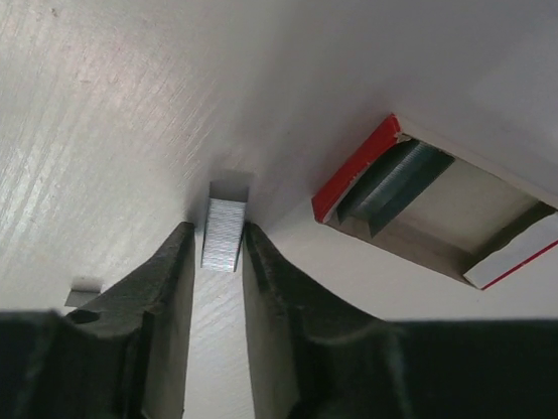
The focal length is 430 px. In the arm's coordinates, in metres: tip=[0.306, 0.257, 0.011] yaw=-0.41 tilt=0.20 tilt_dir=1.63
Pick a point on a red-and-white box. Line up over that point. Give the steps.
Red-and-white box: at (483, 222)
Going straight down, the gripper lands at: (217, 229)
Error right in the picture ~ 0.084 m
Error up in the picture ~ 0.012 m
Picture right, in the arm's axes = (cos(yaw), sin(yaw)) = (cos(-0.41), sin(-0.41)) = (0.917, -0.399)
Picture up, in the arm's axes = (-sin(yaw), cos(yaw)) = (0.399, 0.917)
Move = error right * picture right + error up * picture up = 0.084 * (0.917, -0.399) + 0.012 * (0.399, 0.917) = (0.082, -0.023) m
Target = tip + move = (0.306, 0.257) + (0.082, -0.023) = (0.388, 0.234) m
Length of the move = sqrt(0.082**2 + (-0.023)**2) = 0.085 m
Lined up already (within 0.02 m)? 0.085 >= 0.02, so no
